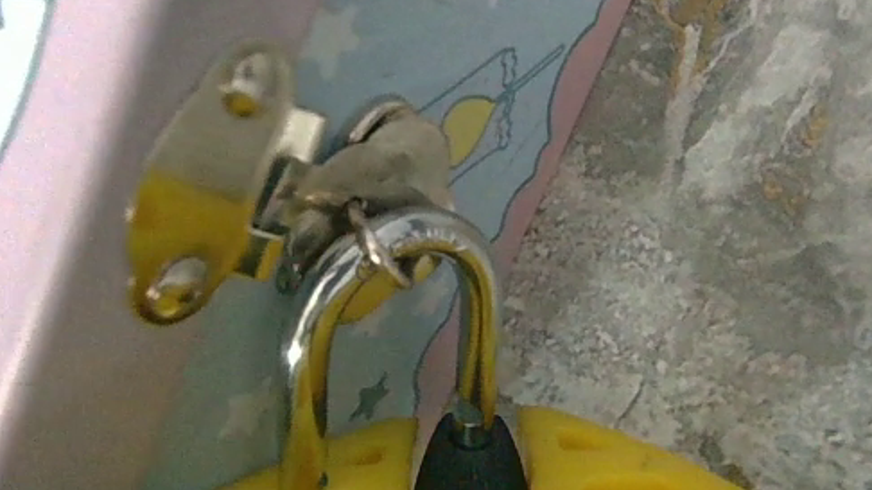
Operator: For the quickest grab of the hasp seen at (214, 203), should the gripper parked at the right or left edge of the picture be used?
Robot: Left
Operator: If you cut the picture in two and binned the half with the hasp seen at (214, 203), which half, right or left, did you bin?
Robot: Left
